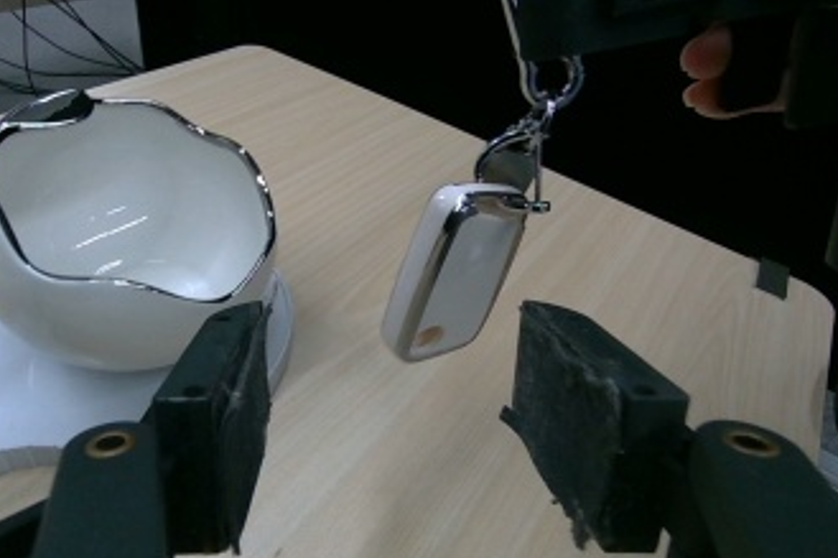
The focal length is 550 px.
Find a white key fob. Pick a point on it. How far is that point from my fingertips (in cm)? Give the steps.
Where the fingertips would meet: pixel (395, 340), depth: about 11.4 cm
White key fob: pixel (462, 245), depth: about 16.4 cm
Forward = object depth - fingertip depth = 16.4 - 11.4 = 5.0 cm
Right of the fingertips: about 2.4 cm
Down from the fingertips: about -2.4 cm
Total distance = sqrt(forward^2 + right^2 + down^2) = sqrt(5.0^2 + 2.4^2 + (-2.4)^2) = 6.0 cm
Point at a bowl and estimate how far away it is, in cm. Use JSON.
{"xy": [118, 233], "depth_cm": 28.8}
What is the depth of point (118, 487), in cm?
6.1
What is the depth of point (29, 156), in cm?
22.9
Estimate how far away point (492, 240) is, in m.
0.17
